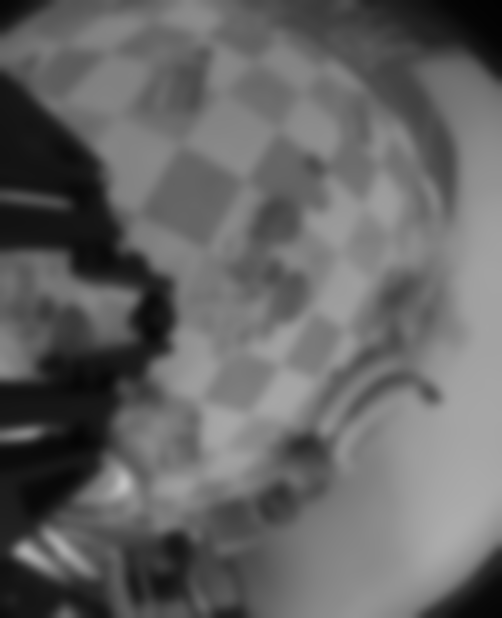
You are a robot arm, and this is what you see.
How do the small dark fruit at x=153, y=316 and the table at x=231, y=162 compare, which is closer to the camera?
the small dark fruit
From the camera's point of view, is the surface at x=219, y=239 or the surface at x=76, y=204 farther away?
the surface at x=219, y=239
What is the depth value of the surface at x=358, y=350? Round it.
roughly 0.28 m
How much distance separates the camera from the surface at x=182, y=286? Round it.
roughly 0.19 m
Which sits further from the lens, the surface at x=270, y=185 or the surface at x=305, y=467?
the surface at x=305, y=467
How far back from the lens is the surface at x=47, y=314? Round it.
roughly 0.16 m
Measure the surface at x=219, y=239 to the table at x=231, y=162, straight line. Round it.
roughly 0.07 m
